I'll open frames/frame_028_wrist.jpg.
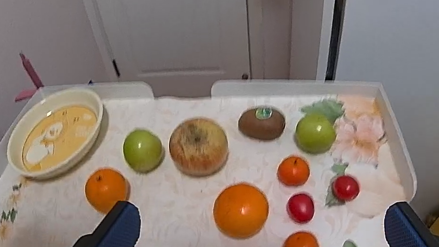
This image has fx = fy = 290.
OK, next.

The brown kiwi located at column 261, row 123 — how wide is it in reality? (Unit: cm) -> 6.5 cm
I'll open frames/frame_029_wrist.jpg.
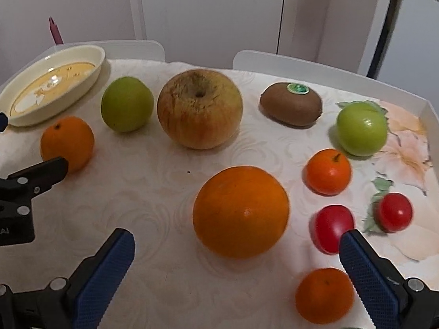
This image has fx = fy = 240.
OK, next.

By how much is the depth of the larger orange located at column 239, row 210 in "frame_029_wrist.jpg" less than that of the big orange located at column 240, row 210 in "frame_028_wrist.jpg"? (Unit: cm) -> 15.1 cm
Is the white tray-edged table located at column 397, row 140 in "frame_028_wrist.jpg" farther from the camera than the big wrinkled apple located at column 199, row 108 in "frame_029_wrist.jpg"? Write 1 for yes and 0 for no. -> 1
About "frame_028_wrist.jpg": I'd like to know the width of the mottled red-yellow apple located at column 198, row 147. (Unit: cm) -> 7.1 cm
